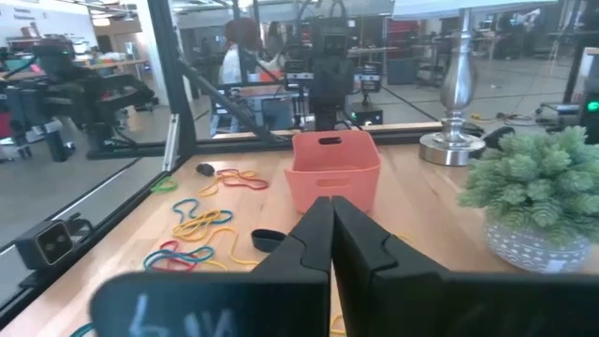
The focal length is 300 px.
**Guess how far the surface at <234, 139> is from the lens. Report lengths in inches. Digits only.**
31.8

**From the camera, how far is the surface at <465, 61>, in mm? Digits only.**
565

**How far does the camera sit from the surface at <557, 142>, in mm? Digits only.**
297

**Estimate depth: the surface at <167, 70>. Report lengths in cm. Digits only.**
69.1

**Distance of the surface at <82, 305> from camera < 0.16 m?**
no

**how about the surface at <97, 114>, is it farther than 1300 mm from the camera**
no

